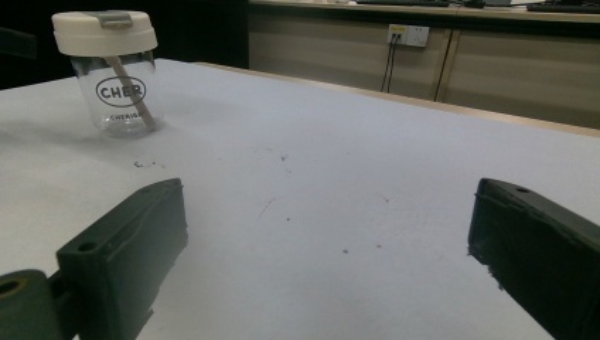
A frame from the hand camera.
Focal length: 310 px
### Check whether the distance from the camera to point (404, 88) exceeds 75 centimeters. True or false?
True

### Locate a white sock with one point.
This image doesn't seem to have a white sock in it.

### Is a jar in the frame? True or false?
True

